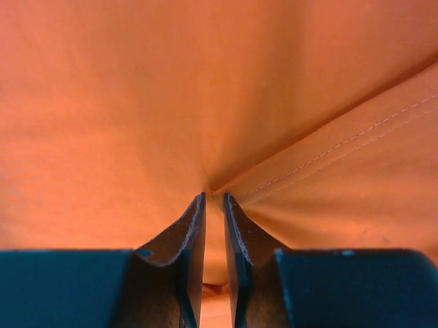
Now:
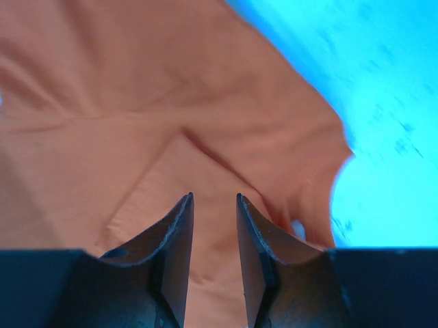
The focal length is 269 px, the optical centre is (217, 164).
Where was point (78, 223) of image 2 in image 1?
[184, 151]
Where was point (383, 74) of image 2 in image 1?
out of view
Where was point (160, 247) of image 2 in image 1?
on the gripper
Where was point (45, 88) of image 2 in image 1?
out of view
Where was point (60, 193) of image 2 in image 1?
[172, 81]
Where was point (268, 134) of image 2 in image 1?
out of view
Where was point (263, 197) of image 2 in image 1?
out of view
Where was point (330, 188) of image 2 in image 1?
out of view
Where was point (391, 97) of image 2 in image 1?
out of view
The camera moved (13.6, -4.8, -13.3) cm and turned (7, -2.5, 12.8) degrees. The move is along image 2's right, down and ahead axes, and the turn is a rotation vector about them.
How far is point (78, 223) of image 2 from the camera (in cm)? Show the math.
Same point in image 1: (184, 151)
Lens distortion: small
Corrected for the turn = (184, 151) rotated by (-7, 2.5, -12.8) degrees = (197, 190)
Shift in x = 197 - 78 = 119 px
Pixels from centre = 197 - 217 = -20 px
Depth = (focal length * move right - pixels from centre * move ahead) / shift = (269 * 13.6 - (-20) * (-13.3)) / 119 = (3658.4 - 266) / 119 = 3392.4 / 119 = 28.5 cm
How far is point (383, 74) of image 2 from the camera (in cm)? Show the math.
Same point in image 1: out of view, so can't triangulate
Depth by eye ≈ 19.5 cm
